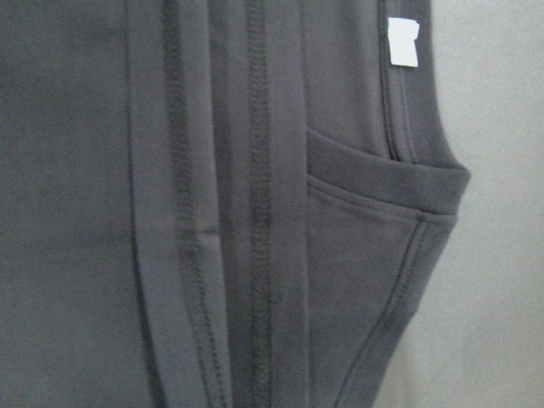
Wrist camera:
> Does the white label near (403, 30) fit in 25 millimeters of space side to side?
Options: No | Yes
Yes
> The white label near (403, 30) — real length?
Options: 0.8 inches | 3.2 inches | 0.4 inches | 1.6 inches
0.8 inches
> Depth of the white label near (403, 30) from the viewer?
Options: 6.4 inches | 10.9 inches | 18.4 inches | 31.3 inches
6.4 inches
